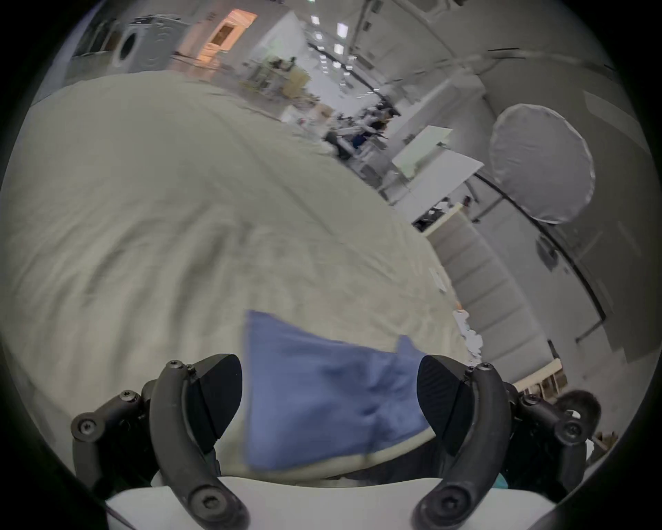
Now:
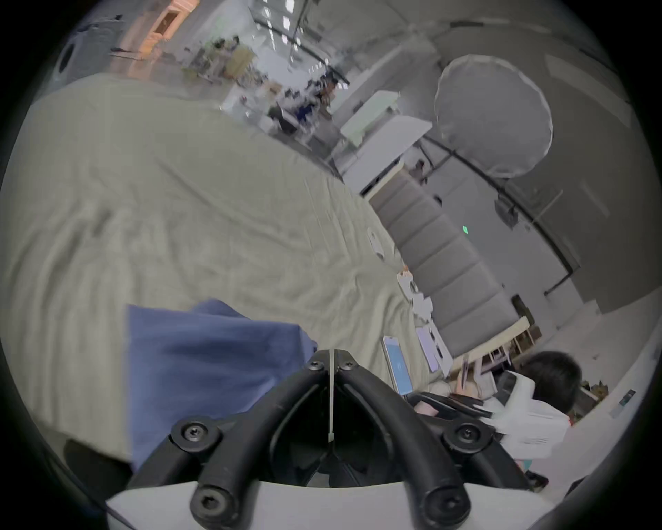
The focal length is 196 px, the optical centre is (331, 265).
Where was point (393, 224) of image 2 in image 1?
[449, 262]
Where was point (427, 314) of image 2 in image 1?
[476, 350]
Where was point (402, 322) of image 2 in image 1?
[460, 354]
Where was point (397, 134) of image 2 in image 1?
[448, 170]
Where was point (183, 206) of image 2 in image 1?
[315, 232]
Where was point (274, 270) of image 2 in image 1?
[385, 300]
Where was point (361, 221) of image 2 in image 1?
[423, 257]
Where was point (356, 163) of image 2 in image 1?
[407, 195]
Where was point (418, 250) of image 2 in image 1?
[472, 290]
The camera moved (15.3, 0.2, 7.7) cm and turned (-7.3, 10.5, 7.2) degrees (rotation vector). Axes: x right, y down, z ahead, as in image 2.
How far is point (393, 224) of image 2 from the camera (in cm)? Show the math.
In image 1: (449, 262)
Lens distortion: too large to triangulate
Depth by eye ≈ 109.7 cm
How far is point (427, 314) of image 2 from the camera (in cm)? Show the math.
In image 1: (476, 350)
Lens distortion: too large to triangulate
Depth by eye ≈ 78.4 cm
